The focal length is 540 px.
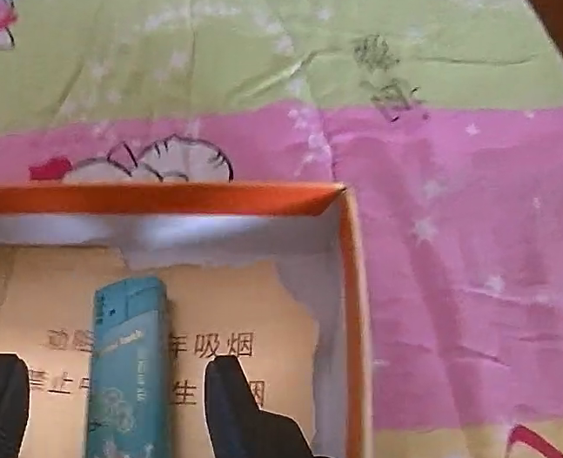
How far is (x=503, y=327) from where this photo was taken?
0.540 feet

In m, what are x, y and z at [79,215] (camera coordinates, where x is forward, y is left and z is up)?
(0.158, 0.062, 0.004)

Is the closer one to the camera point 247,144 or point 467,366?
point 467,366

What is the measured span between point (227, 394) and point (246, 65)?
16.5 centimetres

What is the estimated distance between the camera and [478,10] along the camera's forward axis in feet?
0.89

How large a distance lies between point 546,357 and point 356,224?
0.273 feet

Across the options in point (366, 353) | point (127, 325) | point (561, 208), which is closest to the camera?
point (366, 353)

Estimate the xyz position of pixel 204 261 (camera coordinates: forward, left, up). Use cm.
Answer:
(16.7, 2.4, -1.0)

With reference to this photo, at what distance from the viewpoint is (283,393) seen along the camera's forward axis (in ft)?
0.47

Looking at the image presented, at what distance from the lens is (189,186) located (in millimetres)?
151

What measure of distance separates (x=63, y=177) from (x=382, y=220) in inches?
4.73

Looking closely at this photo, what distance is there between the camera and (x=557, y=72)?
24.2 cm

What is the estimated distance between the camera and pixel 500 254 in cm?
18.0

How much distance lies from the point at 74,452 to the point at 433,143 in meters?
0.17

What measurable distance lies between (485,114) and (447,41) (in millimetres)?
52

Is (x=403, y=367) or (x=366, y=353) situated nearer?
(x=366, y=353)

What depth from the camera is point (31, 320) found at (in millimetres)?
155

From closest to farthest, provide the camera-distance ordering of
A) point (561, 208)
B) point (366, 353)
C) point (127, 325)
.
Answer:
point (366, 353), point (127, 325), point (561, 208)

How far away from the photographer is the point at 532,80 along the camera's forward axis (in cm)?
23.7

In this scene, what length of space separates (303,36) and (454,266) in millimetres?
133

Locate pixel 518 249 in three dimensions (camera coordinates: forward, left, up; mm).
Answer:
(182, -87, -7)

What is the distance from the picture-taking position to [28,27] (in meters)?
0.26

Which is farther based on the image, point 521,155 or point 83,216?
point 521,155
